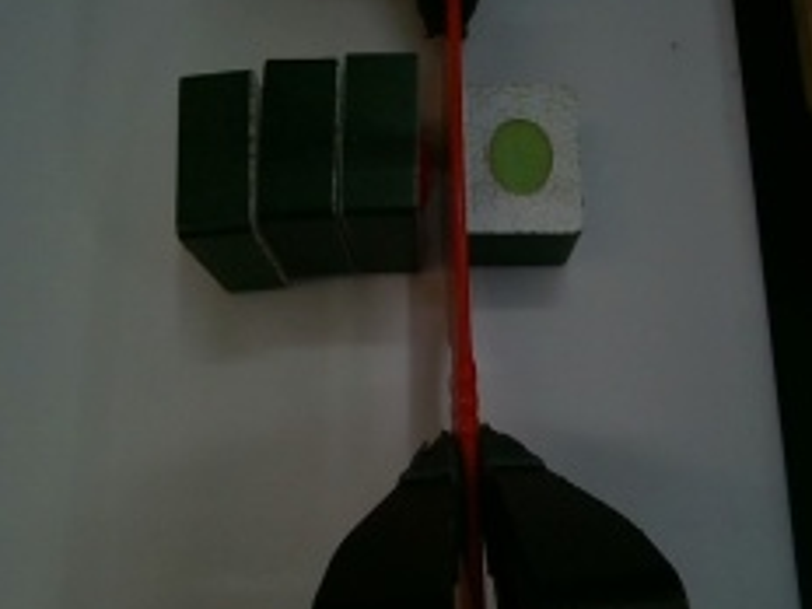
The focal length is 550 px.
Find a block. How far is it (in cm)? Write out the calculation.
Pixel: (379, 152)
Edge pixels: (344, 162), (418, 162)
Span in the image = 418 − 344 = 74 px
Real span ≈ 1.9 cm
Depth = focal length × real span / span in the image = 550 × 1.9 / 74 = 14.1 cm
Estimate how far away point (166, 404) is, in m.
0.18
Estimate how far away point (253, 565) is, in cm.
17.1
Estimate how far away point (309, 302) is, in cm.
18.2
